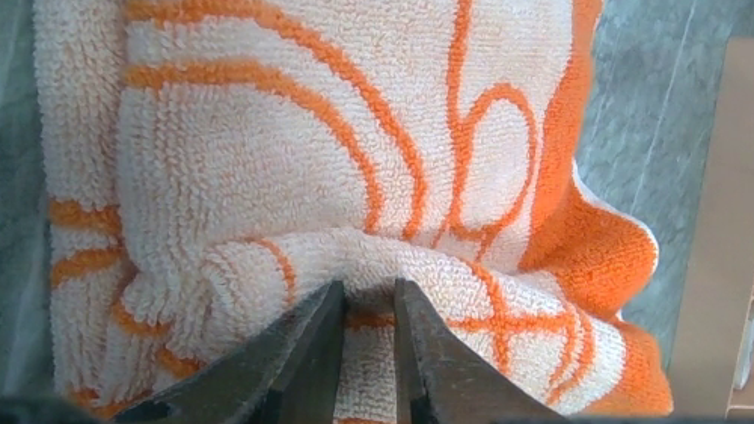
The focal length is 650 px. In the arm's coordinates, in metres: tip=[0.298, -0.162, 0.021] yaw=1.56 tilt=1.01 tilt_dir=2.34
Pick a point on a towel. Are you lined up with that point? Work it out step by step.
Towel: pixel (317, 9)
Where the gripper would land if it went straight down: (302, 272)
Error right in the image ≈ -0.016 m (as if seen from straight overhead; perspective puts the point's pixel right of the landing spot)
Error up in the image ≈ 0.061 m
Image right, in the arm's axes = (cos(yaw), sin(yaw)) = (cos(1.56), sin(1.56)) = (0.011, 1.000)
Image up, in the arm's axes = (-sin(yaw), cos(yaw)) = (-1.000, 0.011)
Move = error right × image right + error up × image up = -0.016 × (0.011, 1.000) + 0.061 × (-1.000, 0.011) = (-0.061, -0.015) m
Target = tip + move = (0.298, -0.162) + (-0.061, -0.015) = (0.237, -0.177) m
Length of the move = √((-0.061)² + (-0.015)²) = 0.063 m
Lined up (within 0.02 m)? 0.063 ≥ 0.02, so no
